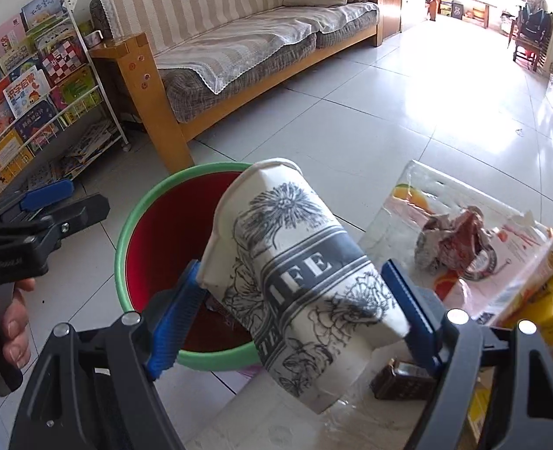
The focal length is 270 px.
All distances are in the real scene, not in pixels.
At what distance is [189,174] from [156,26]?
1243 mm

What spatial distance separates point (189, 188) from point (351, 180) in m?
0.700

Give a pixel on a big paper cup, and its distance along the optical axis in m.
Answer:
(296,267), 0.081 m

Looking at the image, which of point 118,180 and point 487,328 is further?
point 118,180

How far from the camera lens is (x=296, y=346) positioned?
0.247ft

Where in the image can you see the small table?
(278,433)

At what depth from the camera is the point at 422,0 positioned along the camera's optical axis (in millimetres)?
2030

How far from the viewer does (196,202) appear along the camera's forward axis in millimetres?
356

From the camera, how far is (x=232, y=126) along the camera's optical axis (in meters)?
1.214

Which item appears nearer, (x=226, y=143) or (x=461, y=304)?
(x=461, y=304)

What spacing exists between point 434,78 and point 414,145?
0.822 metres

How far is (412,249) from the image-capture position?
0.856 feet

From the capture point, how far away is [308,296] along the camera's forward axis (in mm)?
77

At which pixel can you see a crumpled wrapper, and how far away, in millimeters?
(448, 241), 219 millimeters

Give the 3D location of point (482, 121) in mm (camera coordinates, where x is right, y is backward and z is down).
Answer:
(1074, -1022, -505)

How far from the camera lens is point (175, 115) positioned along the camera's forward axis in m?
0.863

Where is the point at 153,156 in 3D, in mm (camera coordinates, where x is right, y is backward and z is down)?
(-601, -1174, -313)

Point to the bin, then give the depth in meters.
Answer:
(138, 223), 0.299 meters

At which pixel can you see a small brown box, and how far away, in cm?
(401, 381), 15.7 cm

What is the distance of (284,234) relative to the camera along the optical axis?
0.285ft

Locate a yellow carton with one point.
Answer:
[545,311]

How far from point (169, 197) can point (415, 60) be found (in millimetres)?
2018

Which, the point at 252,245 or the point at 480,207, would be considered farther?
the point at 480,207
